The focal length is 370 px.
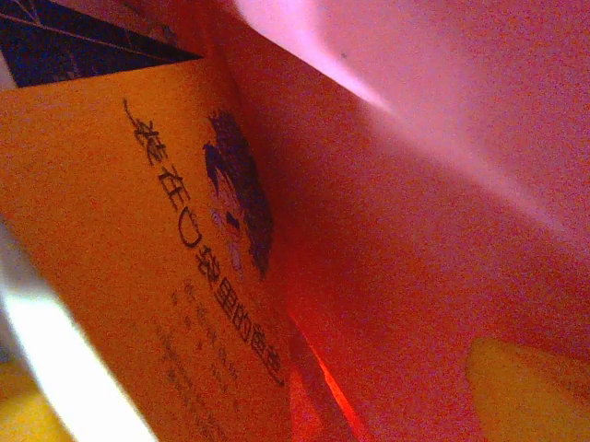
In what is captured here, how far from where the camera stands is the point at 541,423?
6.7cm

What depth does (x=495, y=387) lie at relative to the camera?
0.082 meters

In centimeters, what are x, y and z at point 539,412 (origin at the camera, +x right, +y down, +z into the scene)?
(4.6, 3.6, 6.8)

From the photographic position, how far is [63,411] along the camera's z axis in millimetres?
68

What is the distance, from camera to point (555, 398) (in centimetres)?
6.4

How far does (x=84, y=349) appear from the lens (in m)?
0.064

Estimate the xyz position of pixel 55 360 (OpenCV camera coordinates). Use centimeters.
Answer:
(-4.3, 2.5, 6.6)

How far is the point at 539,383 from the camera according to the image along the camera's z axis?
68mm

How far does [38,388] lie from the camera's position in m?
0.065

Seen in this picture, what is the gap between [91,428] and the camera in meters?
0.071

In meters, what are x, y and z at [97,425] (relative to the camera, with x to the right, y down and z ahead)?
(-0.038, 0.040, 0.071)

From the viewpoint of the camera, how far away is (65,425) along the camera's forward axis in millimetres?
69
